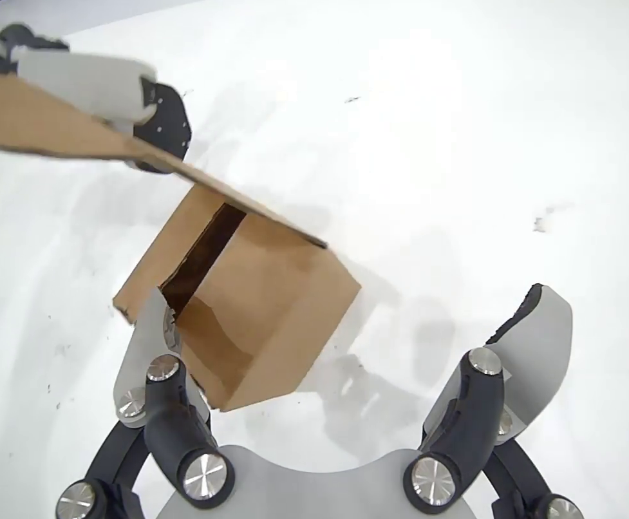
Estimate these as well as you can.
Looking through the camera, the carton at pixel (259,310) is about 139 millimeters away.
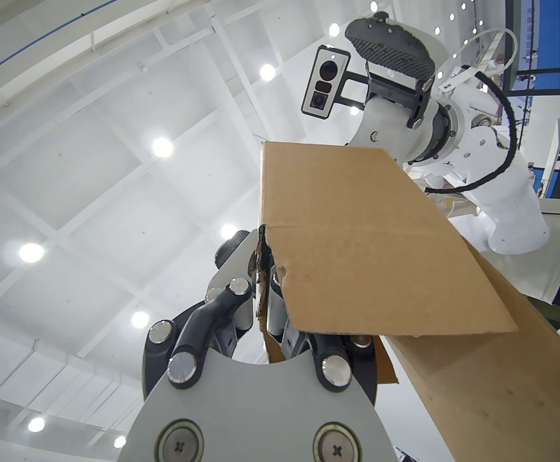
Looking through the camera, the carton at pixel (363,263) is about 73 millimeters away.
